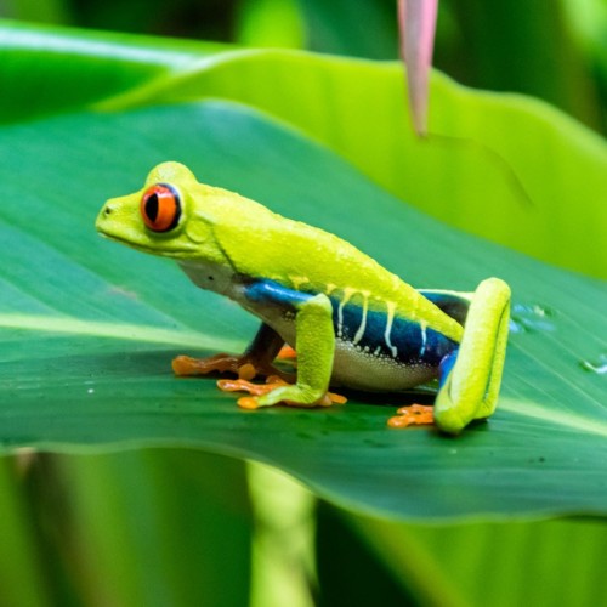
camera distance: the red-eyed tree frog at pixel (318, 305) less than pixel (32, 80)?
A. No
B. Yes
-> B
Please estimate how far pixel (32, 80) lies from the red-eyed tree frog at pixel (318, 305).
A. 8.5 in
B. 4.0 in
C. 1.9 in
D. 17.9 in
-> B
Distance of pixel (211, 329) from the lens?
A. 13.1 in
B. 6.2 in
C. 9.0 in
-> C
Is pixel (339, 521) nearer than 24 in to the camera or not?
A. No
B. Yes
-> B
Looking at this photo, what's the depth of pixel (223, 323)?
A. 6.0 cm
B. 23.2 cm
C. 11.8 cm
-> B
